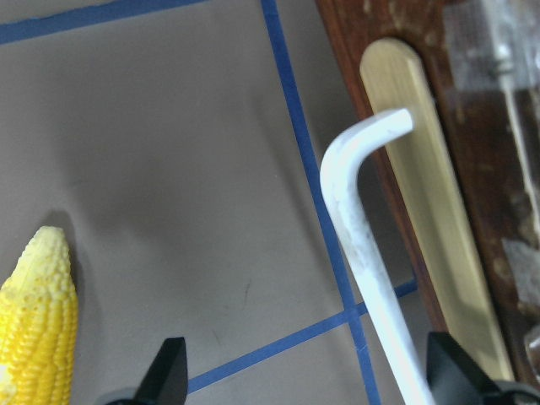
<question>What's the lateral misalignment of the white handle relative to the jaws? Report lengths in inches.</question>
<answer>0.3 in to the right</answer>
